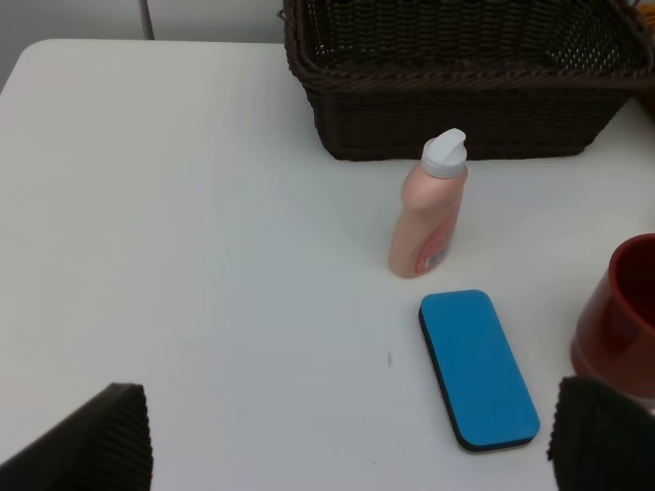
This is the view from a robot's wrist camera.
### If the gripper moves right in the camera's view, relative to the pink bottle near x=430, y=210 is it heading toward it or away from it?
toward it

### To drag the blue eraser toward the centre of the photo, which way should it be pulled, right or left?
left

### Looking at this photo directly, which side of the picture is the blue eraser on, left or right?
right

